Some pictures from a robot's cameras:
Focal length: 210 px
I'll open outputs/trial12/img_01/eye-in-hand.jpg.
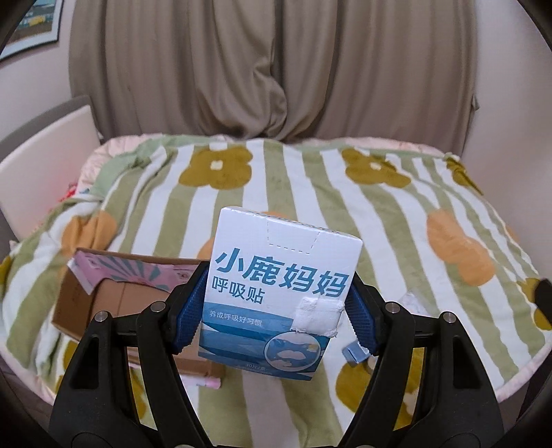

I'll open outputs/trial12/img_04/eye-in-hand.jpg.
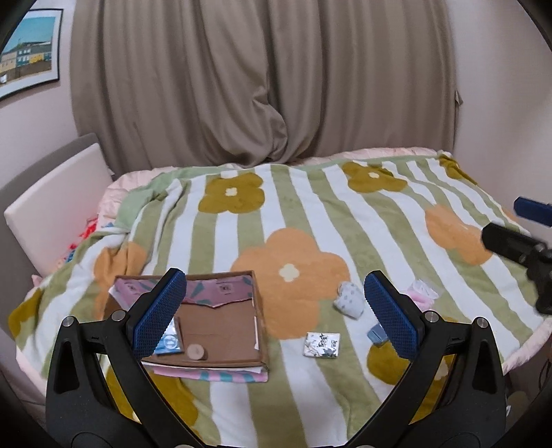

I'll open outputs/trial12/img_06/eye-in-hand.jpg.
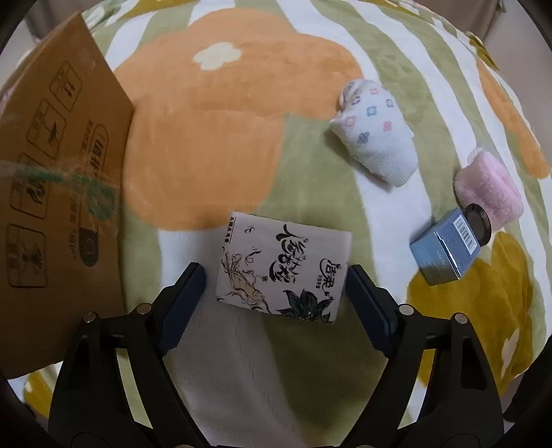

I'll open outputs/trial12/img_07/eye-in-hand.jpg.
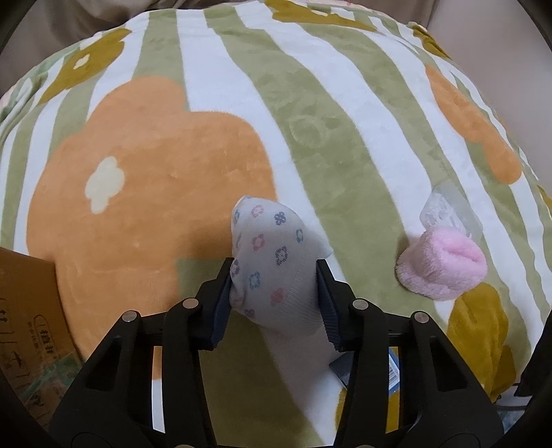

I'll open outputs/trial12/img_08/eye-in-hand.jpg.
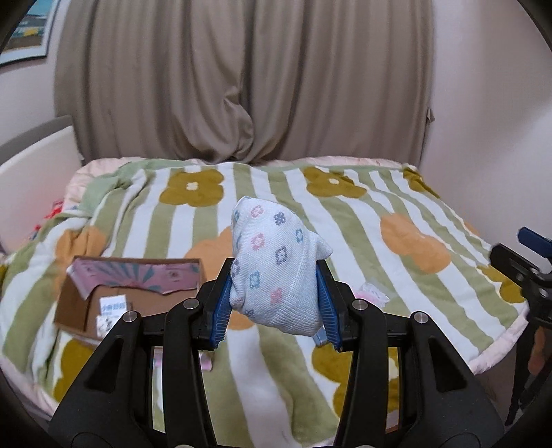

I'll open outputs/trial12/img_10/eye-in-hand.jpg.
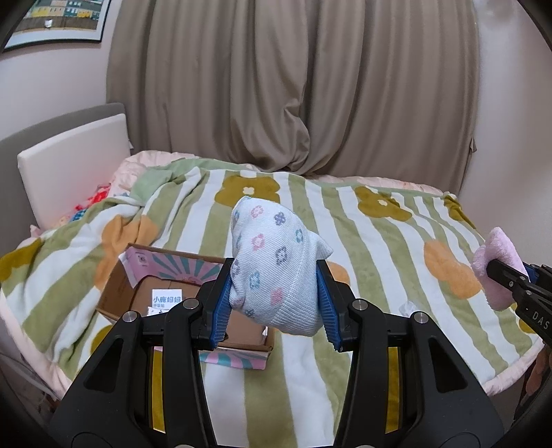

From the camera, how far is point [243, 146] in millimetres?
about 1029 mm
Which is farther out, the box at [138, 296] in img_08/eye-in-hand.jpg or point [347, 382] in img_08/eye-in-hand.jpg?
the box at [138, 296] in img_08/eye-in-hand.jpg
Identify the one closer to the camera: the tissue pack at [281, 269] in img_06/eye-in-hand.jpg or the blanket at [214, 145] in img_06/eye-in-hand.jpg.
the tissue pack
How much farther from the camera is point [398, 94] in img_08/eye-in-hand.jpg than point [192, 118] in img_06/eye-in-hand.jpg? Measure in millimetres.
847 mm
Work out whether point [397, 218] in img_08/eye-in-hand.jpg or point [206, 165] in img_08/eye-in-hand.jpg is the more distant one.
point [206, 165] in img_08/eye-in-hand.jpg
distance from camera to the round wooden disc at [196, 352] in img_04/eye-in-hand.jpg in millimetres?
about 299 mm
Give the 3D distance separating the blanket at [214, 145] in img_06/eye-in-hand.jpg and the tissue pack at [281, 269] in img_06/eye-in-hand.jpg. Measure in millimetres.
about 87 mm
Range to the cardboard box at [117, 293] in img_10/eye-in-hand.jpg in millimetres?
about 308 mm
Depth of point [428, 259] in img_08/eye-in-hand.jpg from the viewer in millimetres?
about 472 mm
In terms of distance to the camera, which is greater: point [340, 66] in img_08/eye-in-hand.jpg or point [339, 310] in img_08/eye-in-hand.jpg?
point [340, 66] in img_08/eye-in-hand.jpg
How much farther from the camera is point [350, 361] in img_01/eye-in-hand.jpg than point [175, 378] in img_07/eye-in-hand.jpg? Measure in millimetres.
224 mm
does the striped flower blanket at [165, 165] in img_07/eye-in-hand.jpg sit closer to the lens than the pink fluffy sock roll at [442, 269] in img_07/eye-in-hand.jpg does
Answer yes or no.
no
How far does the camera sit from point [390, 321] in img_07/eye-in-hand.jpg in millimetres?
about 68 mm
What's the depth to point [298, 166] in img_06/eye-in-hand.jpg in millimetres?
about 129 mm
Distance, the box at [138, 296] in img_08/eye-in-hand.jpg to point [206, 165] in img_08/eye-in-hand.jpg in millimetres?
about 651 mm
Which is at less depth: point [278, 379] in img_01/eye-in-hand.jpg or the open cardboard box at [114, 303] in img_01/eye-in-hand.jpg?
point [278, 379] in img_01/eye-in-hand.jpg
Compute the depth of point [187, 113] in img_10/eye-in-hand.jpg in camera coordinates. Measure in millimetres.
about 957 mm
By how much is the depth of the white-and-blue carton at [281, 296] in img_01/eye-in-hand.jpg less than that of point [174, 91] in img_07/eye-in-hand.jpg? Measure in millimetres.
92 mm
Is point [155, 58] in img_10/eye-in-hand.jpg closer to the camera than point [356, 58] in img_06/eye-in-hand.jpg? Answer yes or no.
no
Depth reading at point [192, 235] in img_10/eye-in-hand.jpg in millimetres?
about 570 mm
